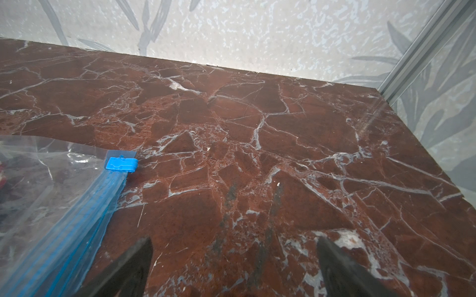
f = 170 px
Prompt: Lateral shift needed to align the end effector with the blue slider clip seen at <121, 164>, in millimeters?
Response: left 126 millimeters

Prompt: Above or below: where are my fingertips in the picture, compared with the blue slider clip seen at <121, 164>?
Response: below

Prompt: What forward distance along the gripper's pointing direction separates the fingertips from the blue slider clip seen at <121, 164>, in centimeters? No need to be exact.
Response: approx. 10 centimeters

